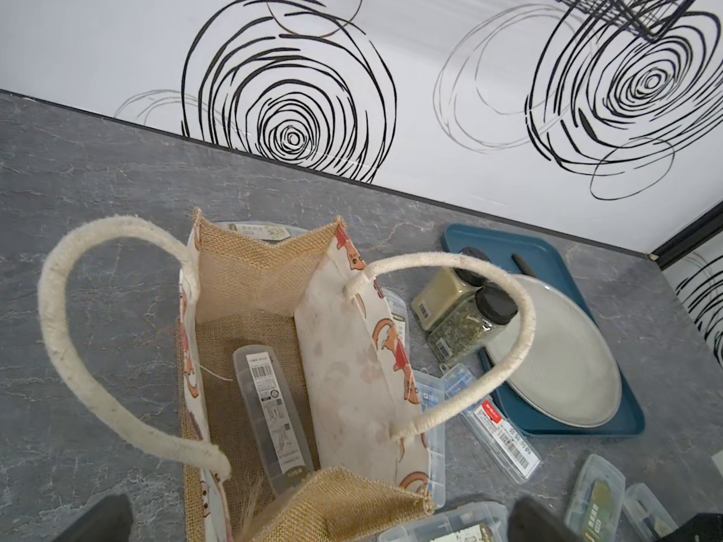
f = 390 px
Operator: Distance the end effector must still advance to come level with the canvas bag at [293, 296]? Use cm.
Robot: 27.7 cm
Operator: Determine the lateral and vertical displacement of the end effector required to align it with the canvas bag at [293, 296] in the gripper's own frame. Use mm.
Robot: 25 mm left, 93 mm down
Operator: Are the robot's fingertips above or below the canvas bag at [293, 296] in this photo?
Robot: below
